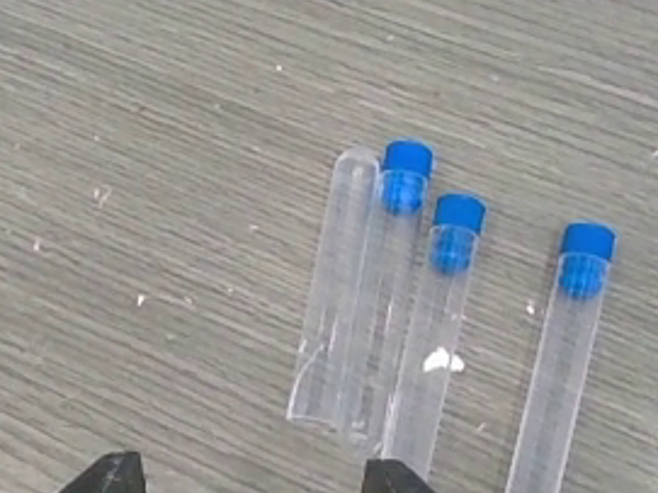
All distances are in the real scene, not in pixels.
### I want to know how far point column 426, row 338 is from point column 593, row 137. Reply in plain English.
Close to 7.4 cm.

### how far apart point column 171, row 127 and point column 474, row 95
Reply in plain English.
Roughly 8.6 cm in a straight line.

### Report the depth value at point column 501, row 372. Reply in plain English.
Its depth is about 24.8 cm.

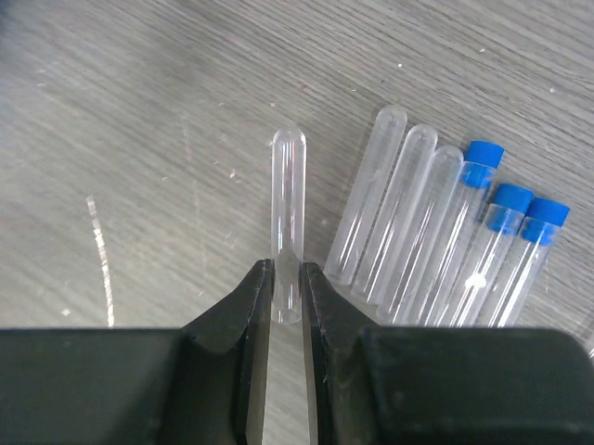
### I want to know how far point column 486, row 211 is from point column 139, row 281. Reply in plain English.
Close to 16.0 cm.

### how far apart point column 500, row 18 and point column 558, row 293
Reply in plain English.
Roughly 11.5 cm in a straight line.

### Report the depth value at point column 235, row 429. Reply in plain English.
Its depth is about 6.8 cm.

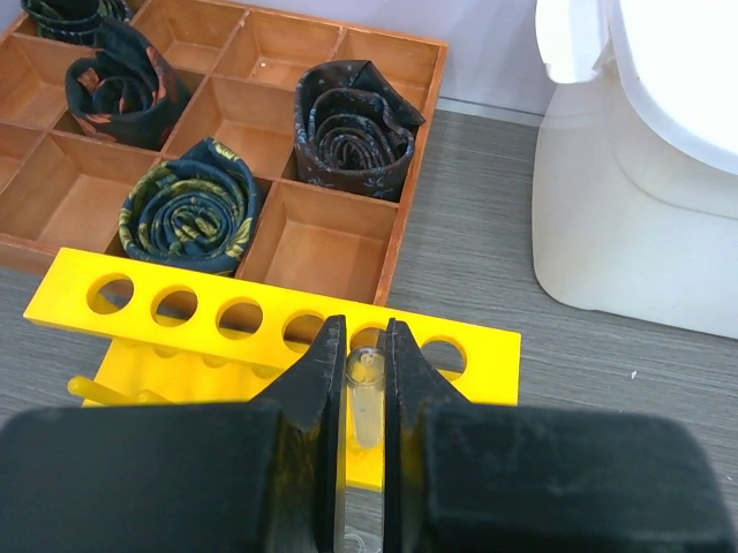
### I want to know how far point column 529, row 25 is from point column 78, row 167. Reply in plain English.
Close to 36.6 cm.

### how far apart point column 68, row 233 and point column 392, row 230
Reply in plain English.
Roughly 23.6 cm in a straight line.

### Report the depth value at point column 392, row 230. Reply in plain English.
Its depth is about 28.5 cm.

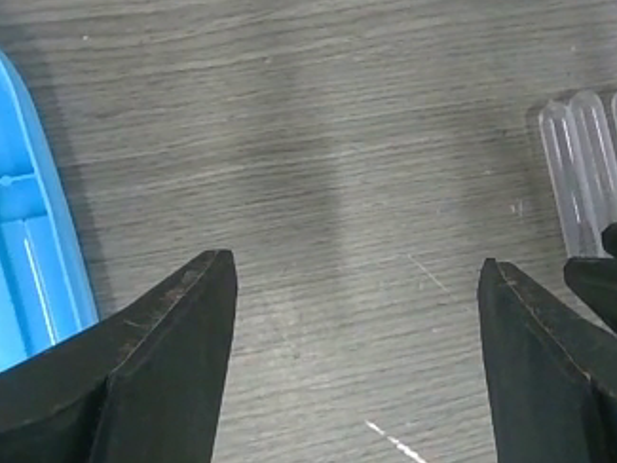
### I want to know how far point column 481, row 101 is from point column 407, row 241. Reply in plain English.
Close to 5.7 cm.

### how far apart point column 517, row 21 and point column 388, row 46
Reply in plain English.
Roughly 4.9 cm in a straight line.

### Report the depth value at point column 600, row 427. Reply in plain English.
Its depth is about 7.5 cm.

